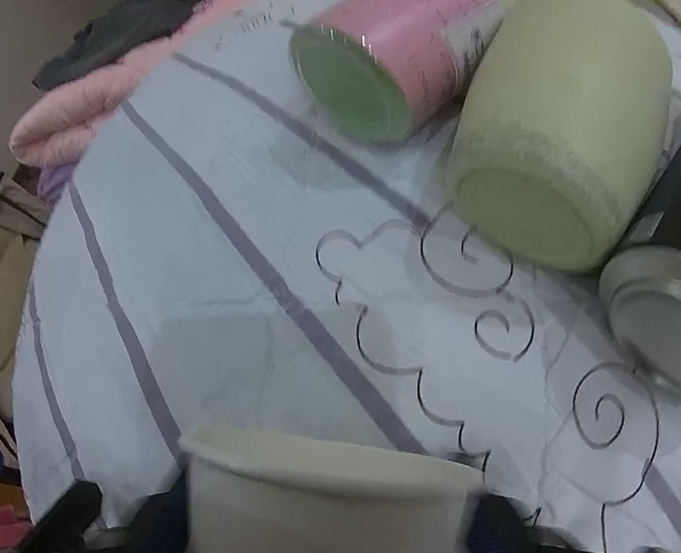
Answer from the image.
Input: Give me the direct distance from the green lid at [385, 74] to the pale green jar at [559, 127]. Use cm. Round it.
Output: ~7 cm
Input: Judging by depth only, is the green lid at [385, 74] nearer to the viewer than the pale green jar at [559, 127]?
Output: no
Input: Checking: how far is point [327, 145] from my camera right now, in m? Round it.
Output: ~0.18 m
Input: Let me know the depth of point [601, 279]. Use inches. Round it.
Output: ~4 in
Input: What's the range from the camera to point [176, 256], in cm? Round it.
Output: ~18 cm
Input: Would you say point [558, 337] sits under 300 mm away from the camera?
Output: yes
